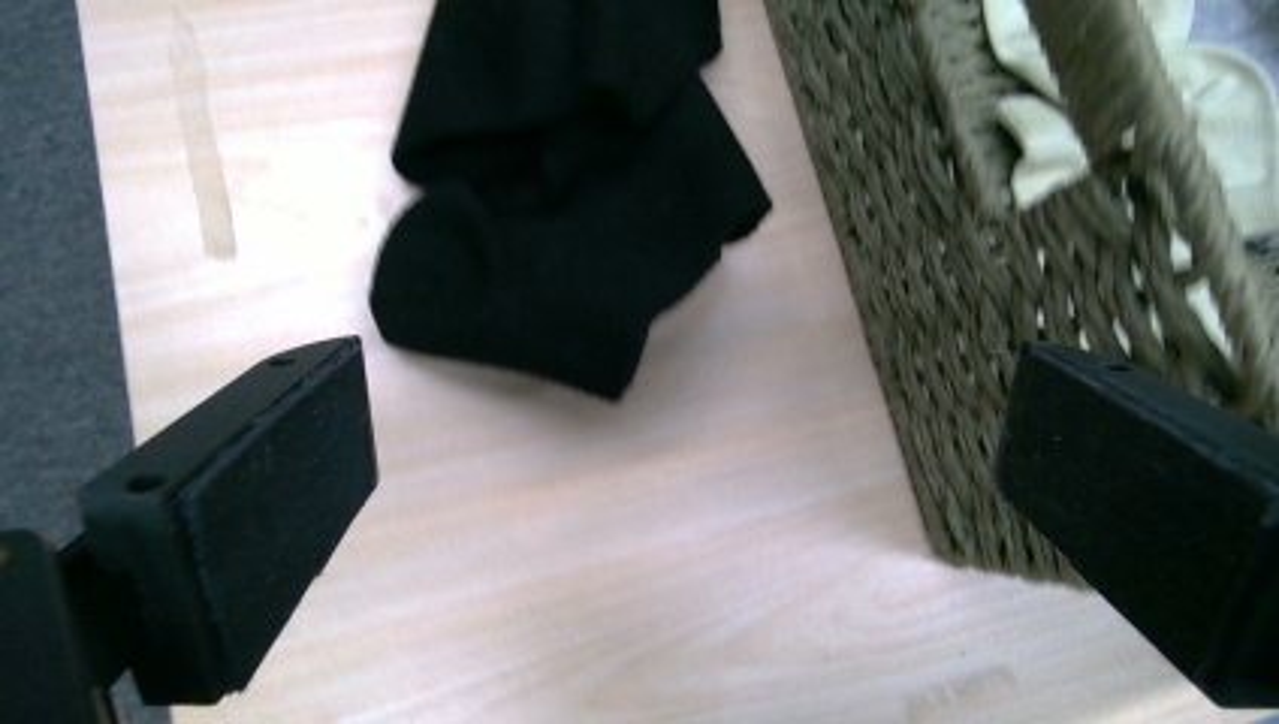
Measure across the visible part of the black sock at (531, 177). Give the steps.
True span: about 12.5 cm
Opposite edges: (393, 155), (765, 216)
Apparent span = sqrt((765 - 393)^2 + (216 - 155)^2) = 377 px
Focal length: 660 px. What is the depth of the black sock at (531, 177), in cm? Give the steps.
Distance from the camera = focal length * true span / apparent span = 660 * 12.5 / 377 = 21.9 cm
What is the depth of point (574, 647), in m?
0.197
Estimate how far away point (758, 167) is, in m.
0.234
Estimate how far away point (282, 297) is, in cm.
20.7
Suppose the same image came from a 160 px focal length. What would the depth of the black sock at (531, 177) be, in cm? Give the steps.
Distance from the camera = focal length * true span / apparent span = 160 * 12.5 / 377 = 5.3 cm
